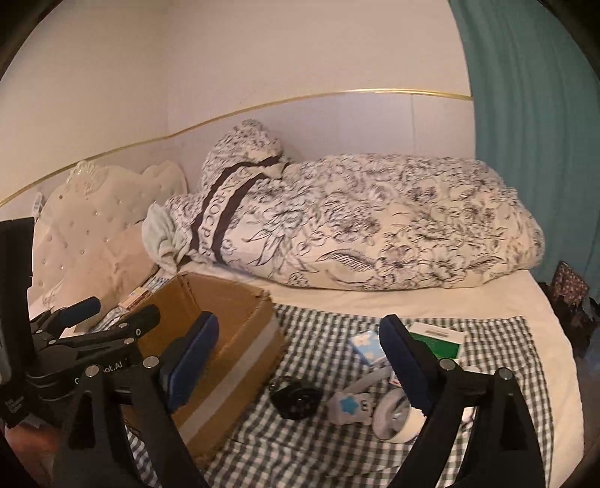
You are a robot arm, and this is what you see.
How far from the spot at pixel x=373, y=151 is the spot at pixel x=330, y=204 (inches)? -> 27.3 inches
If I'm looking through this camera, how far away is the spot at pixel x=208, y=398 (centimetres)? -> 21.6 centimetres
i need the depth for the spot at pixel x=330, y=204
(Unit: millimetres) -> 587 millimetres
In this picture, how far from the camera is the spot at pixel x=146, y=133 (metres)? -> 1.320 metres
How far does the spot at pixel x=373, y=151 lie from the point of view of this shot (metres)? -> 1.071 metres
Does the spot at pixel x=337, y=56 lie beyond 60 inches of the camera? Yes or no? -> no
